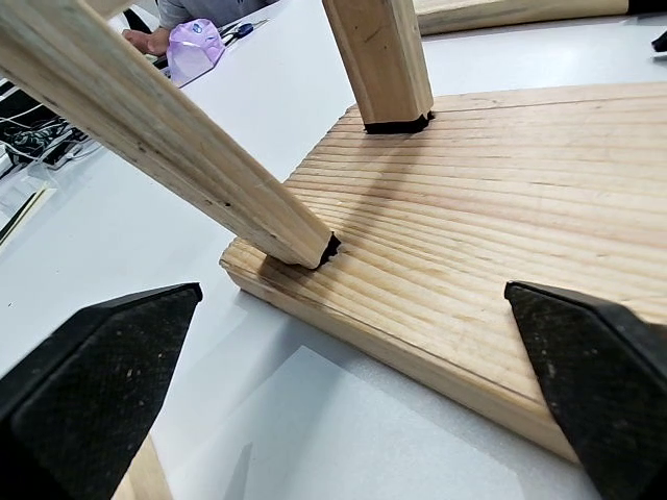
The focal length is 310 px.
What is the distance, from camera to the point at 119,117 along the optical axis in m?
0.081

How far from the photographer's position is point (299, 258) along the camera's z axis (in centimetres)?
13.0

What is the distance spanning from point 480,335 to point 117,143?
11.7 cm

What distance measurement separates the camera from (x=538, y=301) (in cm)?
7.6

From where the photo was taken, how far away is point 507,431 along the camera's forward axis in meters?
0.096

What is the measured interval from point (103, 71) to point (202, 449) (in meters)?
0.136

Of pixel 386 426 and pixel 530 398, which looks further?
pixel 386 426

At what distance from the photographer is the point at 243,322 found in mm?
169

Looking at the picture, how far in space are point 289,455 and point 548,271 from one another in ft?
0.359

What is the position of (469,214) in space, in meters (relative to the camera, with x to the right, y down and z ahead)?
(0.050, -0.022, 0.124)

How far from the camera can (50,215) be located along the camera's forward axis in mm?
455

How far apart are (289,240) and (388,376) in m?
0.065

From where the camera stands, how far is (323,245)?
0.134m

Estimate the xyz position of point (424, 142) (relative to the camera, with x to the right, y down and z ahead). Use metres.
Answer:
(0.043, -0.066, 0.164)

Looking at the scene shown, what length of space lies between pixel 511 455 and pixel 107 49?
0.149 metres

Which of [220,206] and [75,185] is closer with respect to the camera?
[220,206]

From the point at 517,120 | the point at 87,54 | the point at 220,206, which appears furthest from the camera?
the point at 517,120

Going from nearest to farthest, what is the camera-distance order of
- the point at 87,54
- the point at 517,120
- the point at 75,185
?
the point at 87,54 → the point at 517,120 → the point at 75,185

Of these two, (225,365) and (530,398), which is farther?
(225,365)

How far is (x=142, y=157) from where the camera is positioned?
0.300ft

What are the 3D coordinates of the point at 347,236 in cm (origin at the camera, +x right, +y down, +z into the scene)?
(0.3, -1.5, 14.2)

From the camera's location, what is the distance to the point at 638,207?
0.099m

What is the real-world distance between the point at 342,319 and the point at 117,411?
0.072 metres
